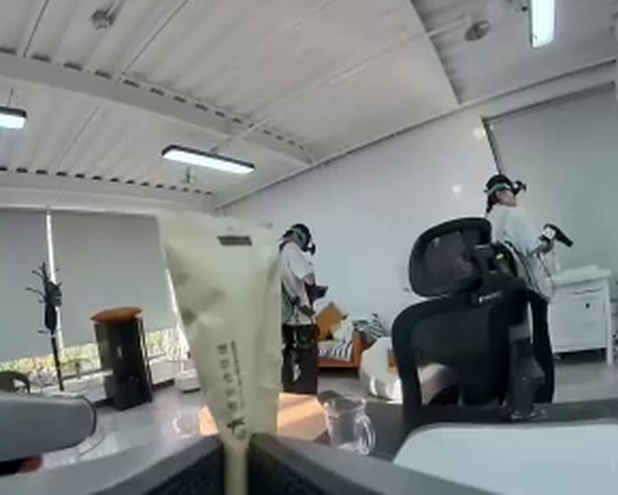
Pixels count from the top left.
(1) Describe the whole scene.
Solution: A gripper holds a pale packet with dark printing on it in a bright room with a white ceiling and strip lights. Behind it are a clear glass jug, a black office chair and two people wearing headgear. There are also pale blinds over the windows and a white cabinet on the right.
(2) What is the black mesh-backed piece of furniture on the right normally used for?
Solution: It is an office chair, normally used for sitting at a desk.
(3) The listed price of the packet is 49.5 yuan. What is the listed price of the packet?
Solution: 49.5 yuan
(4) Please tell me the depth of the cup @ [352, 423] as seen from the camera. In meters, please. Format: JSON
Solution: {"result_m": 0.52}
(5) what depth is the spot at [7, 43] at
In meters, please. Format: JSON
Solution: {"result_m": 1.30}
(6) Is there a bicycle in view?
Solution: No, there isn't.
